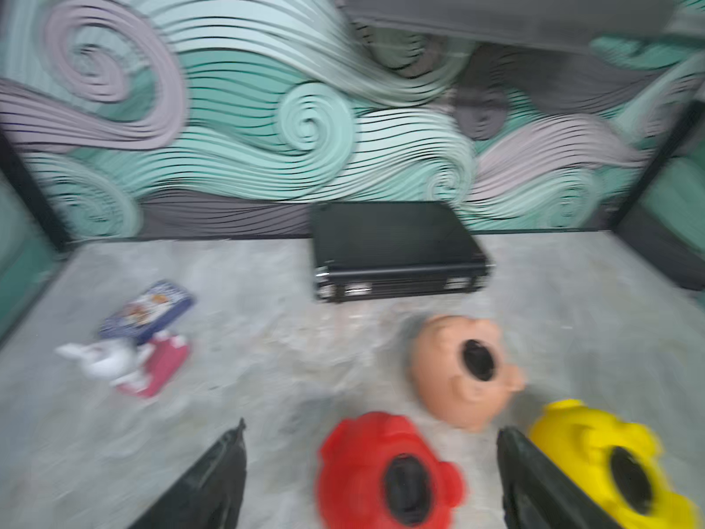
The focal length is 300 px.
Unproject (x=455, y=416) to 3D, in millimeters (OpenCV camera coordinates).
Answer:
(108, 149, 301)

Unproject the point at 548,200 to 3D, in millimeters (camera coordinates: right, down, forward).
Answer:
(472, -143, 685)

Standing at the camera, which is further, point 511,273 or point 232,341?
point 511,273

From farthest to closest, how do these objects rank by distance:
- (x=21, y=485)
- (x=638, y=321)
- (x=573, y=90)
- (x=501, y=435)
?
(x=573, y=90)
(x=638, y=321)
(x=21, y=485)
(x=501, y=435)

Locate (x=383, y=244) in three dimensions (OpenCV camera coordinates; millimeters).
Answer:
(51, -28, 475)

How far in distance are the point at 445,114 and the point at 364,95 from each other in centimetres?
15.3

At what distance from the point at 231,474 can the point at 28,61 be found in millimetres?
591

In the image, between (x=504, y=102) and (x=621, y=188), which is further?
(x=621, y=188)

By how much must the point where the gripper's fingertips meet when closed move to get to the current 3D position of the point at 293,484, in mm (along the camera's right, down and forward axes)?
(-65, 155, 204)

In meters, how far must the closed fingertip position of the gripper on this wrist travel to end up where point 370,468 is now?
0.158

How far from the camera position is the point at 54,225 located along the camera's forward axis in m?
0.541

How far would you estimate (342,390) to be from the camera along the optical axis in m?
0.369

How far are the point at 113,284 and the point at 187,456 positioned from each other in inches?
11.89

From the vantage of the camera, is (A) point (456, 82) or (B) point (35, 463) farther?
(A) point (456, 82)

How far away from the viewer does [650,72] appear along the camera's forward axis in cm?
53.4

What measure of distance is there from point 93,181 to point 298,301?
392 millimetres

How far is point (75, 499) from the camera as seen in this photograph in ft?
0.950

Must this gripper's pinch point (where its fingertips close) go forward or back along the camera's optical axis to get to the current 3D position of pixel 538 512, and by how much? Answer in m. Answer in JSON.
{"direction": "back", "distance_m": 0.024}

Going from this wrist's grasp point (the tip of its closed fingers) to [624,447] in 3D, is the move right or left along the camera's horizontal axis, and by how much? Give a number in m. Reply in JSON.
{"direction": "right", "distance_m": 0.236}

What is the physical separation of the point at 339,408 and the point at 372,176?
40.1 cm

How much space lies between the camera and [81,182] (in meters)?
0.518

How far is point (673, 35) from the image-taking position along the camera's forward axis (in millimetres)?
499

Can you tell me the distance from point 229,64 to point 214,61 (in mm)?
20

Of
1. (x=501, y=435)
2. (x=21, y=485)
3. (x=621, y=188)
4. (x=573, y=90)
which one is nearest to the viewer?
(x=501, y=435)

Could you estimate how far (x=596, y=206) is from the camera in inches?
28.13

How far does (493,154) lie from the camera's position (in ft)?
1.956

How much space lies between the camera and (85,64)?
42.7cm
